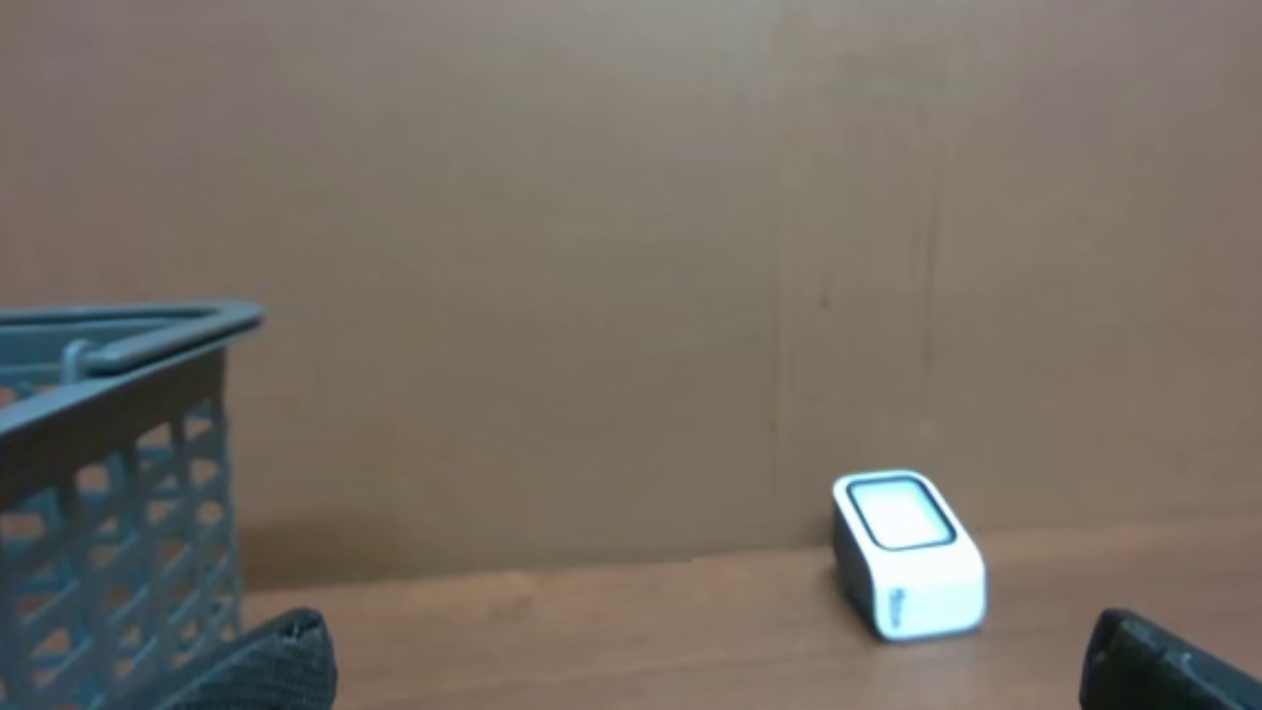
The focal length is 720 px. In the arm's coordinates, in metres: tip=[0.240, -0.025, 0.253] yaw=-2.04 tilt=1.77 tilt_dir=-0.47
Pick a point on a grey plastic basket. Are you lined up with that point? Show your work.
Grey plastic basket: at (113, 550)
Going straight down, the gripper lands: below the picture
Error right in the picture ≈ -0.215 m
Error up in the picture ≈ 0.154 m
Picture right, in the arm's axes = (cos(yaw), sin(yaw)) = (cos(-2.04), sin(-2.04)) = (-0.452, -0.892)
Picture up, in the arm's axes = (-sin(yaw), cos(yaw)) = (0.892, -0.452)
Move = error right × picture right + error up × picture up = -0.215 × (-0.452, -0.892) + 0.154 × (0.892, -0.452) = (0.235, 0.122) m
Target = tip + move = (0.240, -0.025) + (0.235, 0.122) = (0.475, 0.097) m
Length of the move = √(0.235² + 0.122²) = 0.265 m
Lined up (within 0.02 m)? 0.265 ≥ 0.02, so no
